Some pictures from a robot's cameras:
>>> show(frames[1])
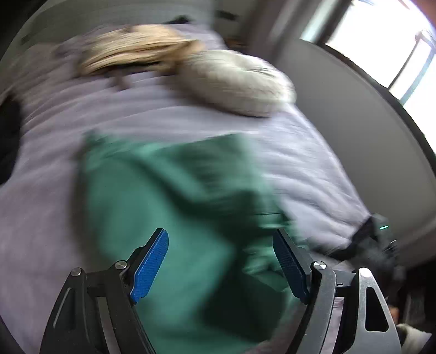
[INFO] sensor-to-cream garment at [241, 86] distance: 393 mm
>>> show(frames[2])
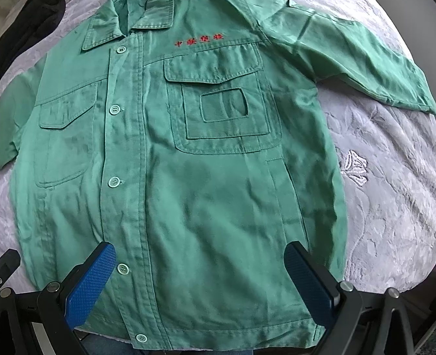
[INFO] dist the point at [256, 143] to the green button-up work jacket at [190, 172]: 81 mm
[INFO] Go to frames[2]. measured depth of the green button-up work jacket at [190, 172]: 209 mm
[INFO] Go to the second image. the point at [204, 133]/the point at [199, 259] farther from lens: The point at [204, 133]
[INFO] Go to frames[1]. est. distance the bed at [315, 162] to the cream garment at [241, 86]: 294 mm
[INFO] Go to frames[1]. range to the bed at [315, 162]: 426 mm
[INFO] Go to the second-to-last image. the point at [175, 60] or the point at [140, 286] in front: The point at [140, 286]
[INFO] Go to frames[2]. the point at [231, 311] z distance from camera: 175 mm
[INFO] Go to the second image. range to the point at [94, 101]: 239 mm
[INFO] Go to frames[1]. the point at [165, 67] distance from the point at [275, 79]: 365 mm
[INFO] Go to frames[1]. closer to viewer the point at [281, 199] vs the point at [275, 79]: The point at [281, 199]
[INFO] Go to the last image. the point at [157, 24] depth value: 243 mm
